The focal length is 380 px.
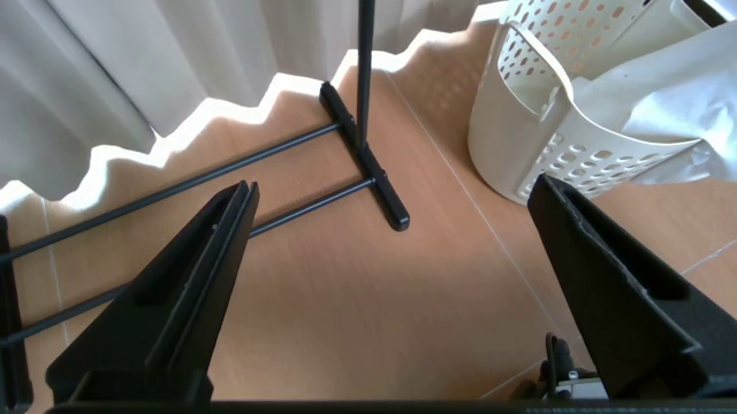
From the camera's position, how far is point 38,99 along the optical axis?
0.661 m

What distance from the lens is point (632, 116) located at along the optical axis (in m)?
0.593

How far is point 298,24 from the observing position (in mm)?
781

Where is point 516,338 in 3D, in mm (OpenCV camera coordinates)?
(282, 246, 716)

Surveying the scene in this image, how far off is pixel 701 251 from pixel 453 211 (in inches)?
20.98

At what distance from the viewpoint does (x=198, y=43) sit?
71.8 cm

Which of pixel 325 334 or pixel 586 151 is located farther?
pixel 325 334

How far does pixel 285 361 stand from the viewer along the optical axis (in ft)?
2.246

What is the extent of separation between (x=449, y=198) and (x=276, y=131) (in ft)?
1.401

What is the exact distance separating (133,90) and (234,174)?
0.246 meters

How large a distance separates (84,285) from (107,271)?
0.153 feet

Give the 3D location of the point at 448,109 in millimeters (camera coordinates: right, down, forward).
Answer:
(199, -246, 930)

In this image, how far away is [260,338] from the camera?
2.296ft

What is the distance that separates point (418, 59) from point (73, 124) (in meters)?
0.797

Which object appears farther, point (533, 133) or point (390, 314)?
point (390, 314)

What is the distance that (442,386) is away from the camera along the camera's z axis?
67.1cm

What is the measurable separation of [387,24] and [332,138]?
1.011 ft

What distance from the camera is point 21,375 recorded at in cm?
66.0

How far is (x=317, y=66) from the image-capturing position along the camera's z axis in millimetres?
876

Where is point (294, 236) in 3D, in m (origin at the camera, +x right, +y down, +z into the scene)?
(-0.153, 0.056, 0.783)
